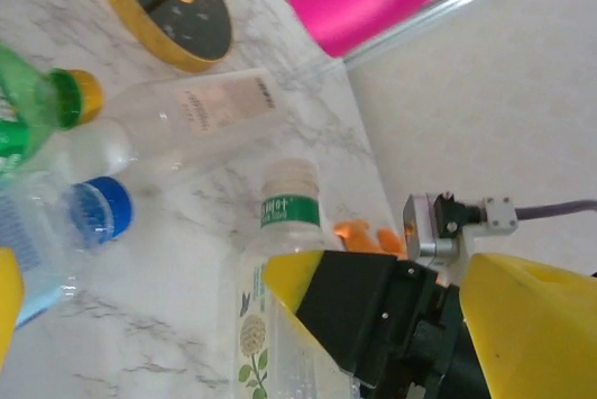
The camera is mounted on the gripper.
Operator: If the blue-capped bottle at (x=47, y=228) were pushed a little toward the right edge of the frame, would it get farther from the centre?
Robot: no
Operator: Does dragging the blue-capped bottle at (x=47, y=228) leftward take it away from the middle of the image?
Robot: yes
